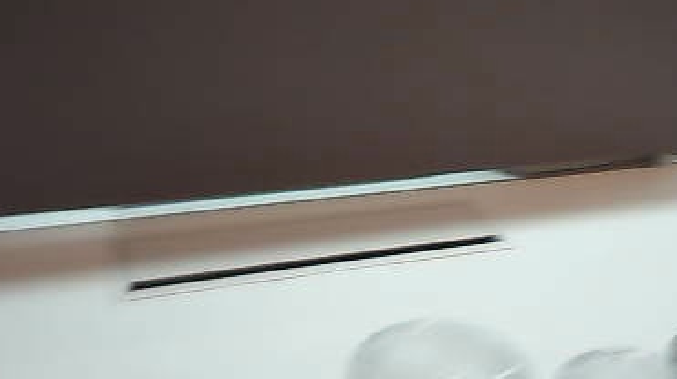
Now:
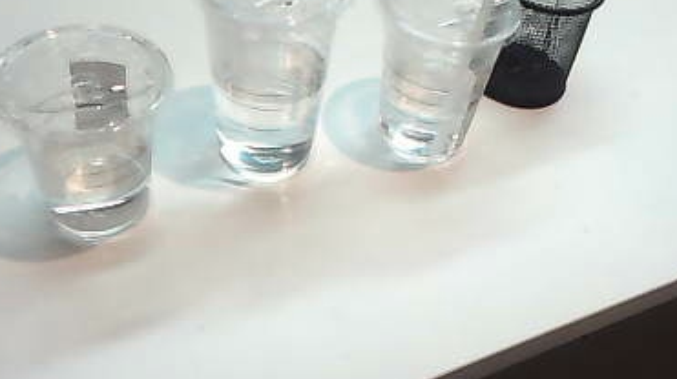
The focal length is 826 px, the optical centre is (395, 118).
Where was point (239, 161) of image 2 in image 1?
out of view
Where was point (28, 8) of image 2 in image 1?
out of view
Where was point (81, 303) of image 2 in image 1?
out of view
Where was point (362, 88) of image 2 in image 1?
out of view
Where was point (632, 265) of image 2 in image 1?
out of view
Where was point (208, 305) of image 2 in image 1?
out of view
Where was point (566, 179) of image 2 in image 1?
out of view
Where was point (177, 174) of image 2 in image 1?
out of view
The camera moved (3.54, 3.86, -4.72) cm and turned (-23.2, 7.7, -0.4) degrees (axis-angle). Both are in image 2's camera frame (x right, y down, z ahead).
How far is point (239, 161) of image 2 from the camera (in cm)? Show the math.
In image 1: out of view, so can't triangulate
Estimated depth ≈ 55.4 cm
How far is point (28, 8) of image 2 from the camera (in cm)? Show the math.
In image 1: out of view, so can't triangulate
Estimated depth ≈ 66.3 cm
